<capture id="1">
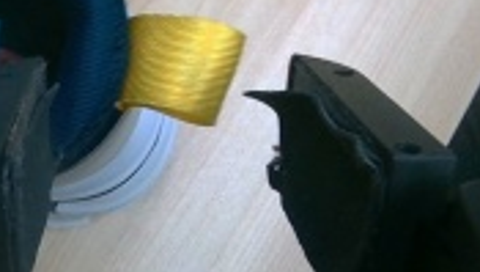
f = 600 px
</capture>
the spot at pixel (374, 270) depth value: 8.8 cm
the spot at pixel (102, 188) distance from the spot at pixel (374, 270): 13.3 cm
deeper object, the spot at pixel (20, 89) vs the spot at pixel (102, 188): the spot at pixel (102, 188)
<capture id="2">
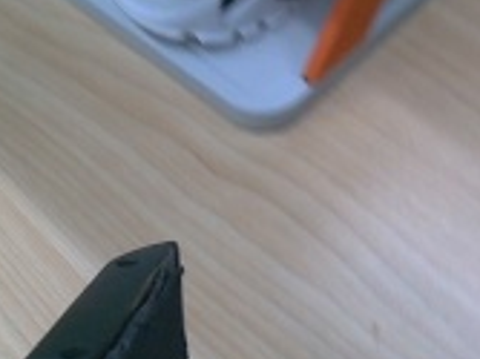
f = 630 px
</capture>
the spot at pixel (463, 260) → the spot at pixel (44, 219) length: 17.3 cm
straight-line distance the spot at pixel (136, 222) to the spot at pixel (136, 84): 7.2 cm
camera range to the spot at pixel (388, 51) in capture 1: 26.2 cm
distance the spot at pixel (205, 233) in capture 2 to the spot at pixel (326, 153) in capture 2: 6.4 cm
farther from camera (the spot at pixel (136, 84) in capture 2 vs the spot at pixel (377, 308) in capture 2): the spot at pixel (136, 84) in capture 2
